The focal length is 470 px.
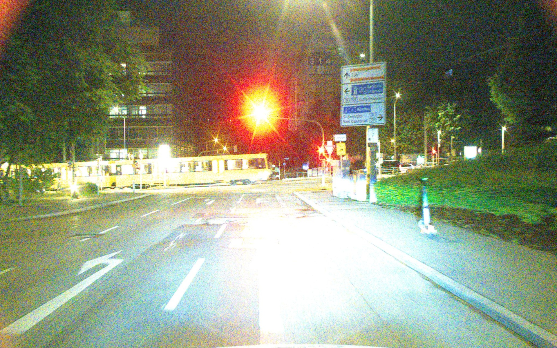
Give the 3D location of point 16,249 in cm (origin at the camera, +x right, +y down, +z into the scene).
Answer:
(-554, 155, 971)

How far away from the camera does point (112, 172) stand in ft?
190

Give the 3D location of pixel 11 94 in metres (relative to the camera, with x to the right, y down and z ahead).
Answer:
(-9.09, -2.45, 15.68)

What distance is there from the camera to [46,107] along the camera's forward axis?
59.0 feet

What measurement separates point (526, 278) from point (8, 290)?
22.6 ft

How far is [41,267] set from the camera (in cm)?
777

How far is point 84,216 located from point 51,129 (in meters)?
6.12

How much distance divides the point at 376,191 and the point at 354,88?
14.6ft

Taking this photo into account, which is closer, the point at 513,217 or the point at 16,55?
the point at 513,217

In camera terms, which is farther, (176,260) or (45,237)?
(45,237)

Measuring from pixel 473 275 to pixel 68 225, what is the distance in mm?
12042

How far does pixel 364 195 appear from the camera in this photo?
21.3 meters

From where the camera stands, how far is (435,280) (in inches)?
263

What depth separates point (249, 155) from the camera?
5496cm

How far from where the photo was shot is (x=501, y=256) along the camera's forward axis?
306 inches

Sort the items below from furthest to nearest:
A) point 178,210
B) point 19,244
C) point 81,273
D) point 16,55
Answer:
point 178,210, point 16,55, point 19,244, point 81,273

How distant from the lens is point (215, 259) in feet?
26.6

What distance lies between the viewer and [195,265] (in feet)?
25.2

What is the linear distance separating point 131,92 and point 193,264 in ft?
48.9

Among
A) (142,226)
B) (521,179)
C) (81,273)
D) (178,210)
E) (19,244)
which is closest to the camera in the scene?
(81,273)

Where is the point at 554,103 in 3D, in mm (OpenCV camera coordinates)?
(21583, -5105, 37232)

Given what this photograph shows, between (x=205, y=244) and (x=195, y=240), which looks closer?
(x=205, y=244)

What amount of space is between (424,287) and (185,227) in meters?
8.48
